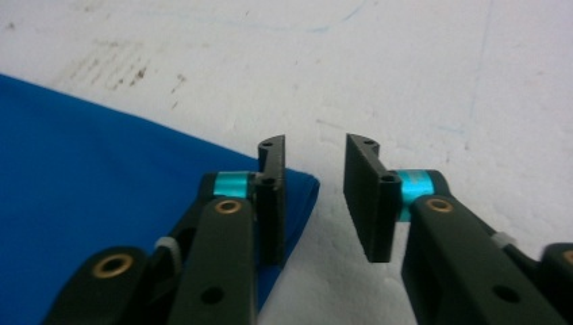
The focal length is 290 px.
Question: Depth to the cloth at (102, 156), please. Tell me briefly.
Answer: Estimated at 15.4 cm.

Question: Ranking the point at (160, 132) and the point at (145, 187) by distance from the camera, which comes out farther? Answer in a sentence.
Answer: I think the point at (160, 132).

Question: camera to the point at (464, 122) distance pls
Tell me briefly.
Answer: About 13.0 cm.

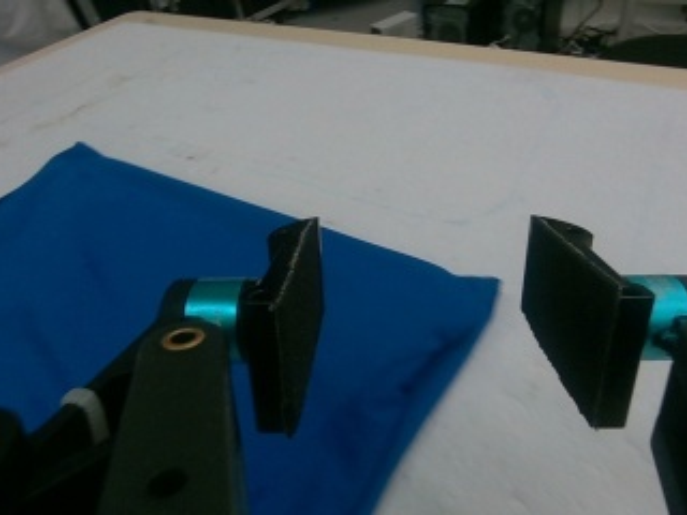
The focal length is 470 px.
Question: Depth to the cloth at (84, 280), please. Tell me briefly.
Answer: Estimated at 27.2 cm.

Question: Ranking the point at (37, 101) and the point at (95, 423) by distance from the camera, which comes out farther? Answer in a sentence.
Answer: I think the point at (37, 101).

Question: camera to the point at (424, 146) distance pls
Tell me briefly.
Answer: About 31.9 cm.

